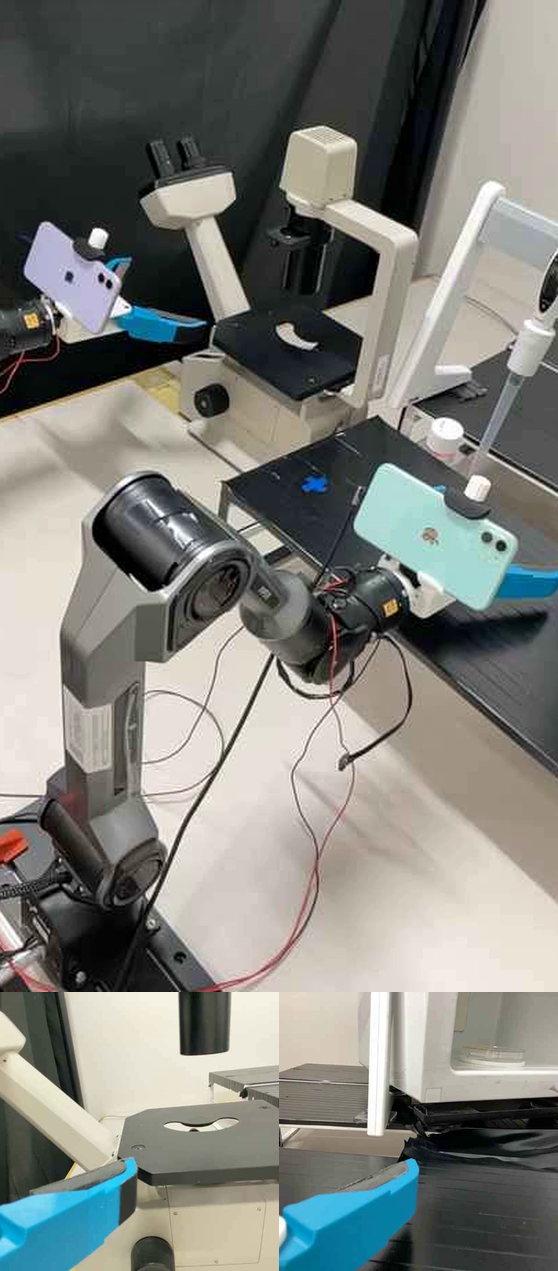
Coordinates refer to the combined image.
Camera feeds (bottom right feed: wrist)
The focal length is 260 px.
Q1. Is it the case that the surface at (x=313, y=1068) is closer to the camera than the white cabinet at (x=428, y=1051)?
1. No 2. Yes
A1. 1

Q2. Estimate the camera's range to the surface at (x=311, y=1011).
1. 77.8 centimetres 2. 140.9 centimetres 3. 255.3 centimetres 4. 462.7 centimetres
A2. 1

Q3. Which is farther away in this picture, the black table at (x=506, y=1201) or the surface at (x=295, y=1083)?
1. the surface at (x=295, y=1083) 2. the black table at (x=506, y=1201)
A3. 1

